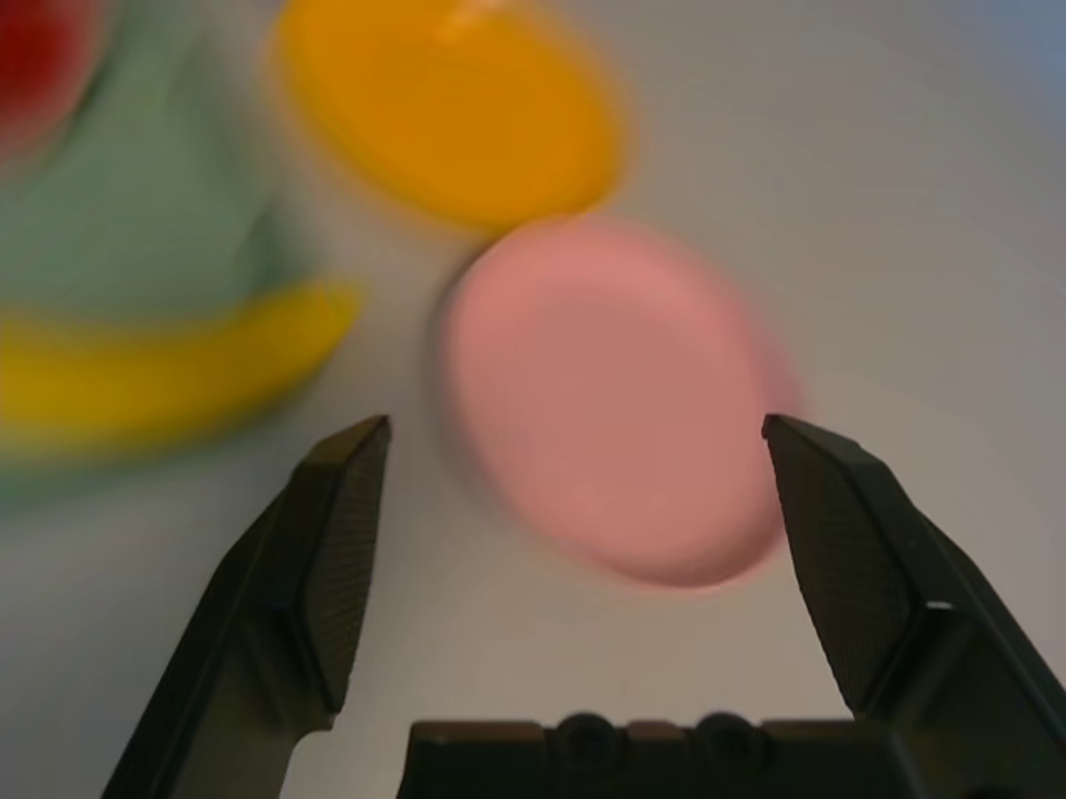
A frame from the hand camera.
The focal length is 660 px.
width of the pink plate at (612, 375): 0.189 m
depth at the pink plate at (612, 375): 0.324 m
